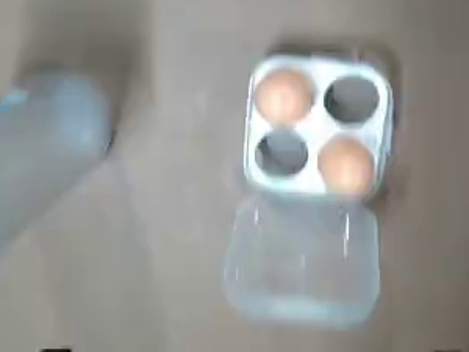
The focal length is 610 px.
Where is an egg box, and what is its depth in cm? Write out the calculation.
Position in the image: (319, 122)
Edge pixels: (246, 123), (392, 130)
Apparent span = √((392 − 246)² + (130 − 123)²) = 146 px
Real span ≈ 10.8 cm
Depth = focal length × real span / apparent span = 610 × 10.8 / 146 = 45.1 cm
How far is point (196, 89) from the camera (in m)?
0.47
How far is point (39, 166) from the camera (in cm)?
37.6
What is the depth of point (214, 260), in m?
0.51
